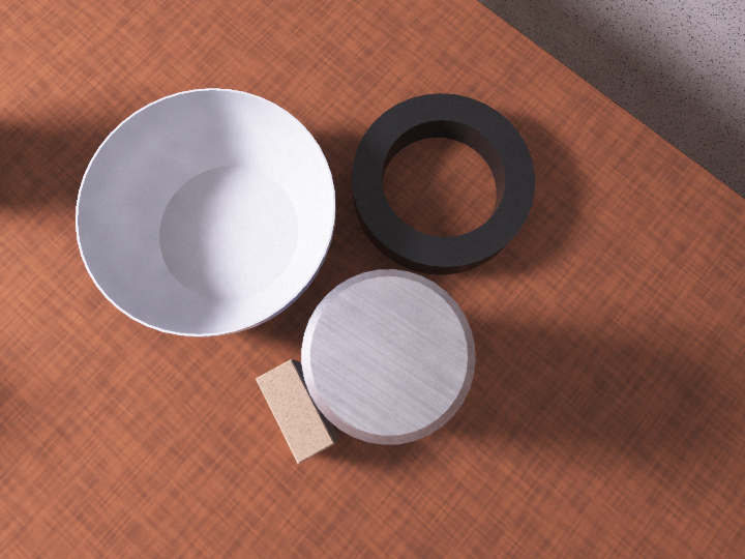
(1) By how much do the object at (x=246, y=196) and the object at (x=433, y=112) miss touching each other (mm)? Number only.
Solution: 16
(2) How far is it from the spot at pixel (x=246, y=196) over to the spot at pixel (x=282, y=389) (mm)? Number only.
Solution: 132
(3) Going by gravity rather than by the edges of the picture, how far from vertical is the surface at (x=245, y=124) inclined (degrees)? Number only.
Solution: 28
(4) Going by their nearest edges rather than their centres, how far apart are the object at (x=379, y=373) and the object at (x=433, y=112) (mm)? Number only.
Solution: 25
